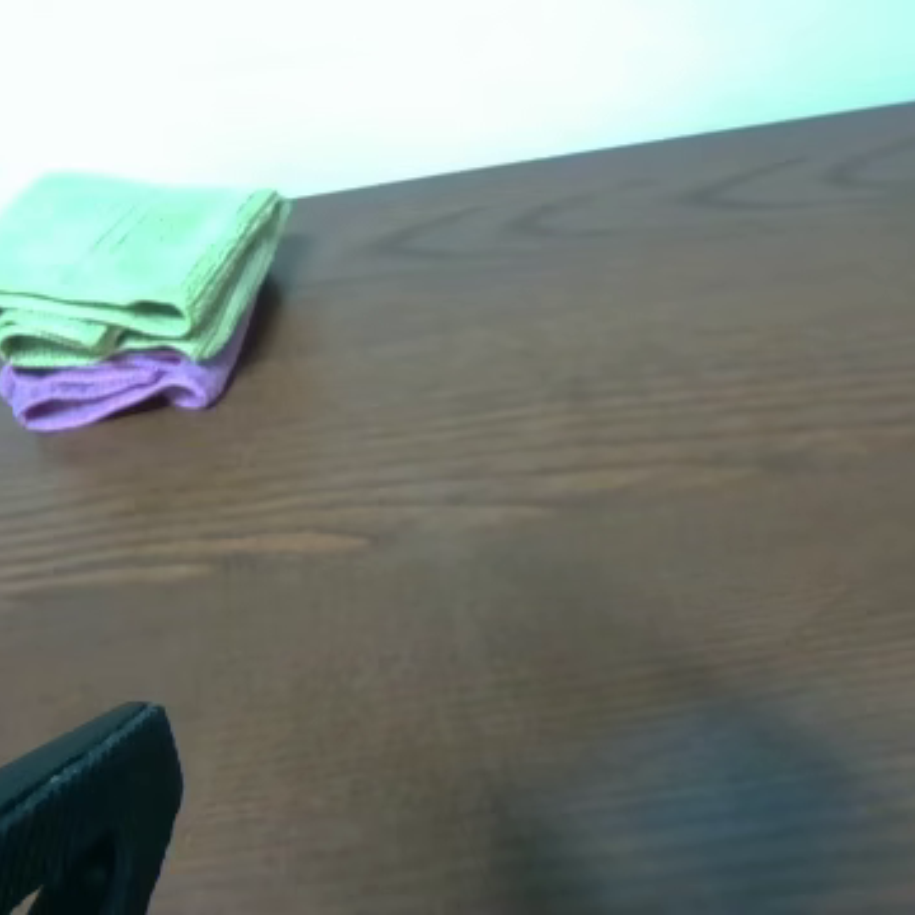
[request] Must the jaws be moved left so they line up with the cloth near x=115, y=265? True or false?
[reply] true
[request] find the forward offset of the cloth near x=115, y=265 from the fingertips along the gripper's pointing direction
Tell me briefly.
[reply] 0.321 meters forward.
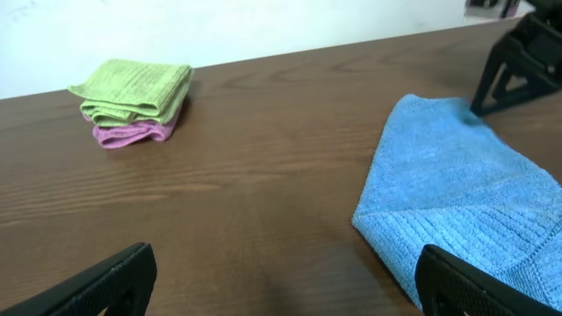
[request] Must the jaws be moved left so they line up with the cloth near x=133, y=91? True or false?
[reply] true
[request] find the forward offset of the cloth near x=133, y=91 from the fingertips along the gripper's pointing direction
Tell me briefly.
[reply] 0.321 meters forward.
